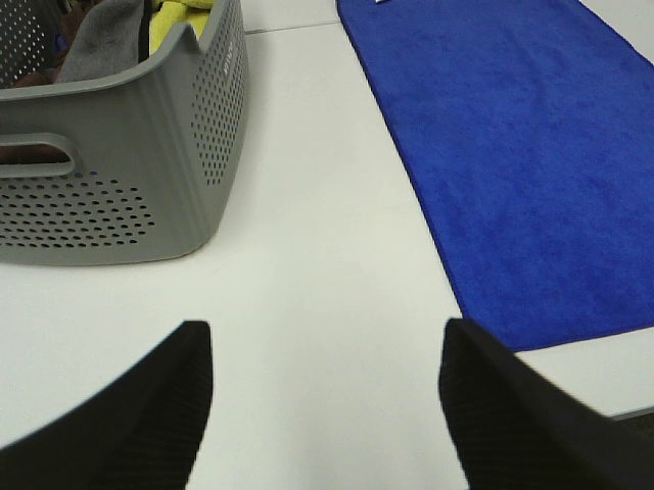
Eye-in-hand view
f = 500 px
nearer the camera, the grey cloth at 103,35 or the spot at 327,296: spot at 327,296
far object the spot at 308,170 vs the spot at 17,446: spot at 308,170
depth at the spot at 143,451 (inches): 3.1
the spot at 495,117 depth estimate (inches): 21.9
